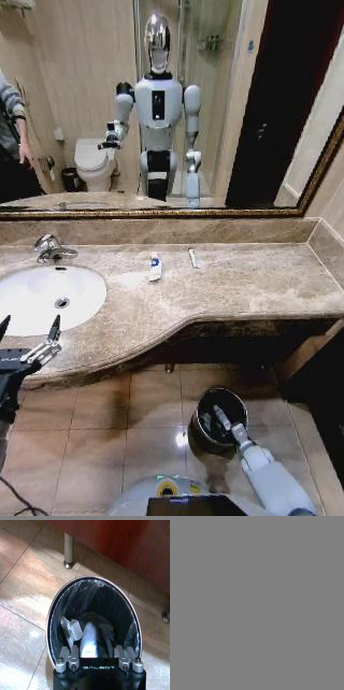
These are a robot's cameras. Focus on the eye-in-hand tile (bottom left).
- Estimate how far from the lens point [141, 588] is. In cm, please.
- Roughly 69.9cm
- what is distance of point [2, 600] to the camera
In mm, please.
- Roughly 545mm
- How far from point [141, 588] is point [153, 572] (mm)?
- Roughly 281mm
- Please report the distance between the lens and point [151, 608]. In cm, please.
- Roughly 66.4cm
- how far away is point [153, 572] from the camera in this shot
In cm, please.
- Roughly 43.2cm
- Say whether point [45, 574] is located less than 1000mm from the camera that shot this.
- Yep
